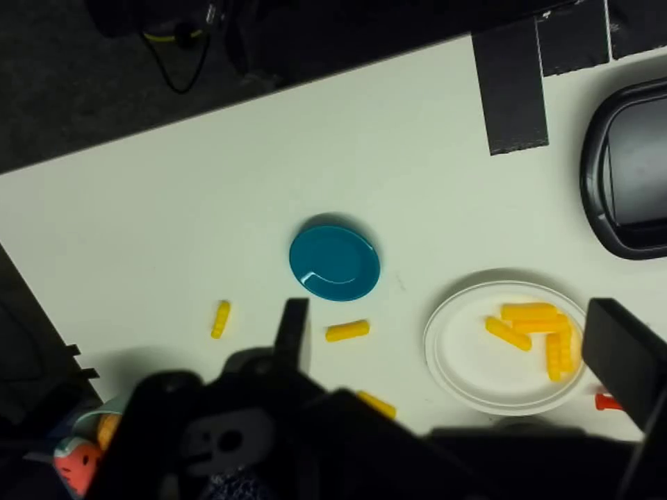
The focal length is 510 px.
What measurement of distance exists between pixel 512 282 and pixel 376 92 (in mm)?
229

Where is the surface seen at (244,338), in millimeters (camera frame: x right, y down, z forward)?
(-111, 111, 640)

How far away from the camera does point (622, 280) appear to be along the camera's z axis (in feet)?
1.60

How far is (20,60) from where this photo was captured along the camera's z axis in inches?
58.01

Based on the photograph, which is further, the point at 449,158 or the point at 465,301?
the point at 465,301

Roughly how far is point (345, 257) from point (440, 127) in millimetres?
168

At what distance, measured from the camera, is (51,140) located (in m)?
1.57

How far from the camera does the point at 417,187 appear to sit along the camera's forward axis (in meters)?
0.49

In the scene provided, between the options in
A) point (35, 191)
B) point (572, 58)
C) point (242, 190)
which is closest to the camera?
point (572, 58)

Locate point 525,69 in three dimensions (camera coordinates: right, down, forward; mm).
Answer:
(161, -152, 425)

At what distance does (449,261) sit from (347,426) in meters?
0.45

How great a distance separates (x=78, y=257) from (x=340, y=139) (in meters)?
0.38

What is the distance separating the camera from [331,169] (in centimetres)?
50.7

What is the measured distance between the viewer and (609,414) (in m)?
0.56

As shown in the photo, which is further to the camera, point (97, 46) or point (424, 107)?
point (97, 46)

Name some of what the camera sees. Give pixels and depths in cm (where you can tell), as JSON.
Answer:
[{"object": "round white plate", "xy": [467, 358], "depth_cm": 57.3}, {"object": "loose fry", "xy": [377, 403]}]

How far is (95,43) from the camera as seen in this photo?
1390 mm

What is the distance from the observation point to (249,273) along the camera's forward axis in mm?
590
